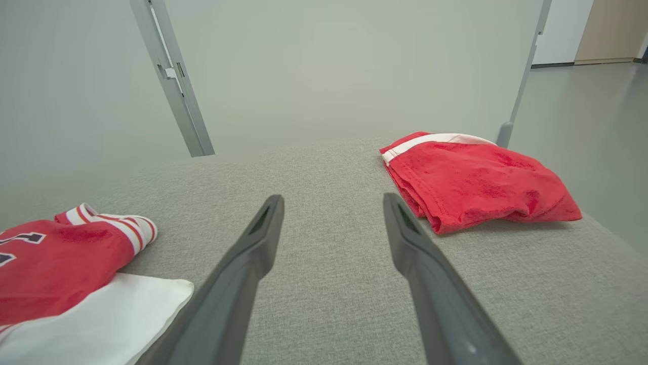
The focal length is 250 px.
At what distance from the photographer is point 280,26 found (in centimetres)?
60.6

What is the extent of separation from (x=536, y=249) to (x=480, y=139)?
176 mm

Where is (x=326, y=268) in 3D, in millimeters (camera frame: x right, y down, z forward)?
(3, 79, 225)

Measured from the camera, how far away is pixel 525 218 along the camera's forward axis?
236mm

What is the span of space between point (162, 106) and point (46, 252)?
22.69 inches

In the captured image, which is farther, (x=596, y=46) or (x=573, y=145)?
(x=596, y=46)

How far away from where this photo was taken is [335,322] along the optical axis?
0.19 metres

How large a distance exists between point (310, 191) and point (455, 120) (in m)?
0.66

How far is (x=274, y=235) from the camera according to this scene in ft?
0.31

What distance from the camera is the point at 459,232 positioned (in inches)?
9.83

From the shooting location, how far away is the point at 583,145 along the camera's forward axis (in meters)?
1.48

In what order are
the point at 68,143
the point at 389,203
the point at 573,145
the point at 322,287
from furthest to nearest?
the point at 573,145 → the point at 68,143 → the point at 322,287 → the point at 389,203

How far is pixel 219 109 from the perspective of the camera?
2.295 feet

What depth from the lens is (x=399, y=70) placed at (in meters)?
0.69

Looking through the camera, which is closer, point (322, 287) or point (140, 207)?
point (322, 287)

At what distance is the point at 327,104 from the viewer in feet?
2.35

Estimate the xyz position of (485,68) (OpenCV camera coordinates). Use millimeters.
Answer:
(462, -320, 703)

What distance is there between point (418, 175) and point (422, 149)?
0.142 ft

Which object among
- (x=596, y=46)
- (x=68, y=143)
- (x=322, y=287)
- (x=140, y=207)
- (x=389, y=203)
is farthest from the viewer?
(x=596, y=46)

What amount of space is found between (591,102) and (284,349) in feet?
9.71

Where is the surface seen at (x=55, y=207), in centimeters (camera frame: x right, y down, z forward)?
(-39.4, 3.8, 35.3)

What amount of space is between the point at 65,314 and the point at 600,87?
140.95 inches

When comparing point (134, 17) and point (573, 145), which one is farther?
point (573, 145)
